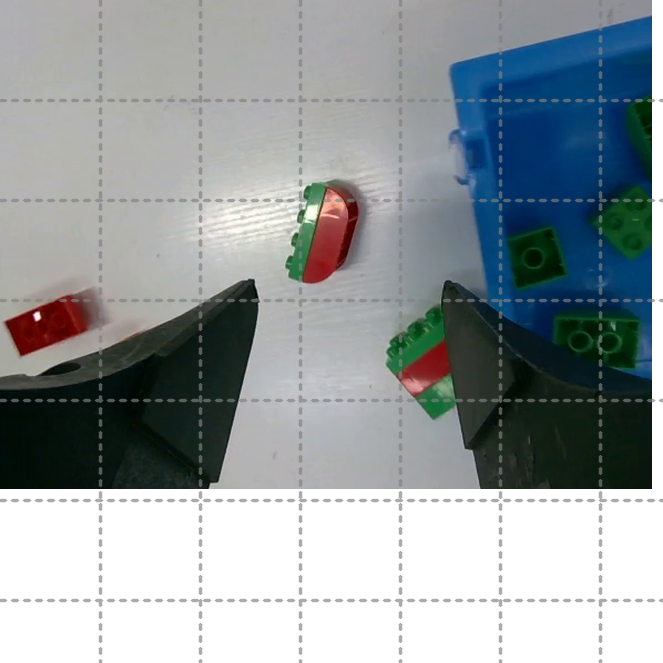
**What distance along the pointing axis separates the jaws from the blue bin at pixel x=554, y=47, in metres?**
0.079 m

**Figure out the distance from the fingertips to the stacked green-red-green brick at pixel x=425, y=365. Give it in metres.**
0.145 m

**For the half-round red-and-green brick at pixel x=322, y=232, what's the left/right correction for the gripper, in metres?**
left 0.021 m

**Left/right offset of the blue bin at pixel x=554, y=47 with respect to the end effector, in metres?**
right 0.077 m

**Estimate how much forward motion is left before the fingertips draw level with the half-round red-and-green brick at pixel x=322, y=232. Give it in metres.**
0.096 m

